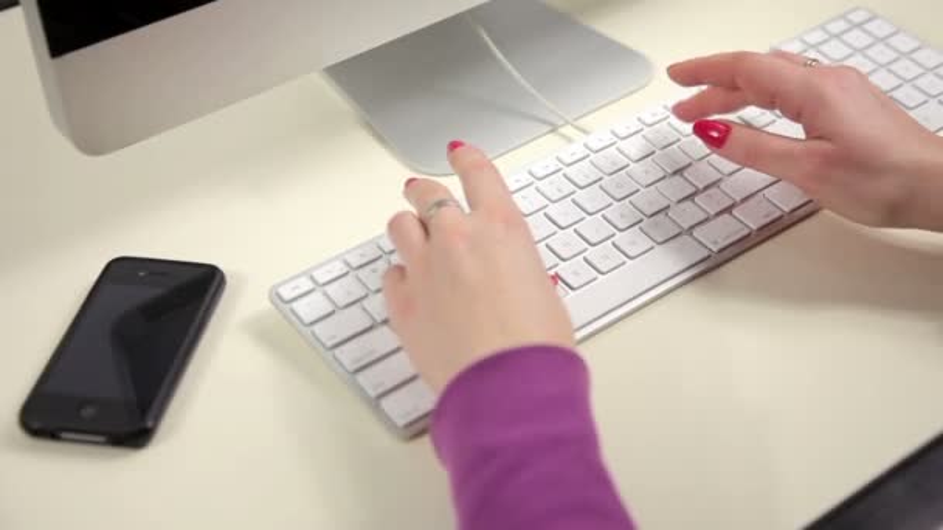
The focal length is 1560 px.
The distance from the camera to the black smartphone comes out to 71.5 cm.
The range from the camera to the keyboard key at (x=635, y=279) is 74.4 cm.
Measured from the camera, the surface at (x=811, y=242) is 77.6 cm away.
The distance from the camera to the surface at (x=341, y=453) comes out to 68.9 cm.
The distance from the camera to the surface at (x=846, y=285) is 75.2 cm.
The actual distance between the keyboard key at (x=635, y=279) and the black smartphone at (x=124, y=352) is close to 24.1 cm.
The estimated distance from the surface at (x=341, y=453) to the surface at (x=76, y=279) is 17.5 cm.
